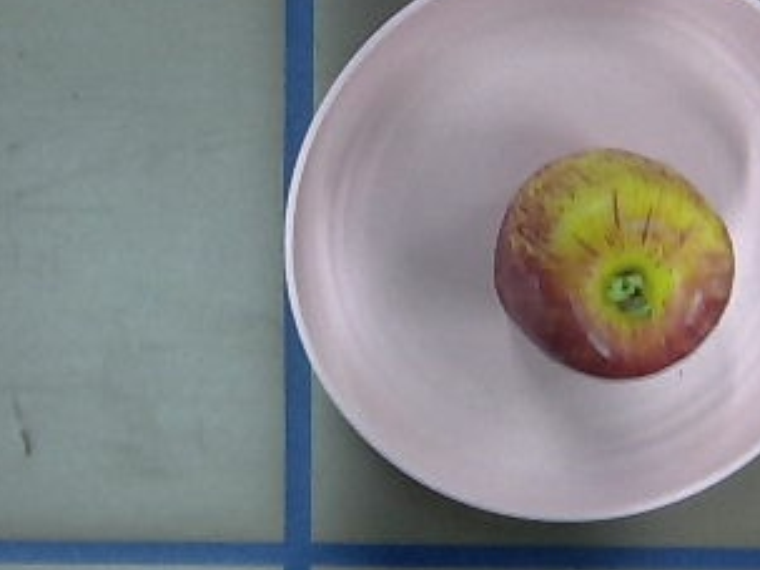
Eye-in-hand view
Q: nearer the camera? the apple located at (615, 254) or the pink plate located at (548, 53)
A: The apple.
